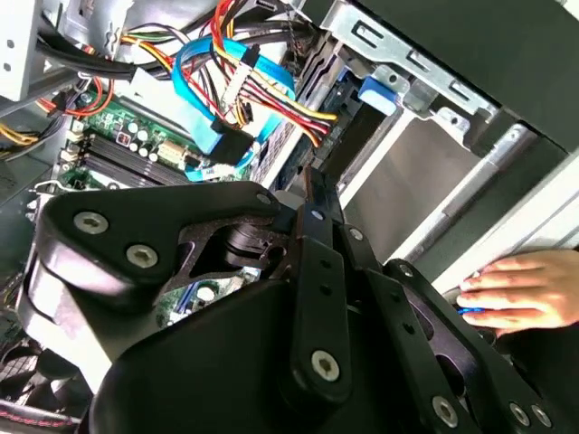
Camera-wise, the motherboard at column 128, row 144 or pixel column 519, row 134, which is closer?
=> Closer: pixel column 519, row 134
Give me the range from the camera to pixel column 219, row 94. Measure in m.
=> Maybe 0.280 metres.
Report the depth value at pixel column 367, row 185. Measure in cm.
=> The depth is 31.8 centimetres.
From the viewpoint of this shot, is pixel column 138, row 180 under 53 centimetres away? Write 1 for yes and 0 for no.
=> 1
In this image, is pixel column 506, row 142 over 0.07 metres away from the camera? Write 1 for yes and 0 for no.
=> 1
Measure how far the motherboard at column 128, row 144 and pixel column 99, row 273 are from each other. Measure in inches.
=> That's roughly 10.7 inches.
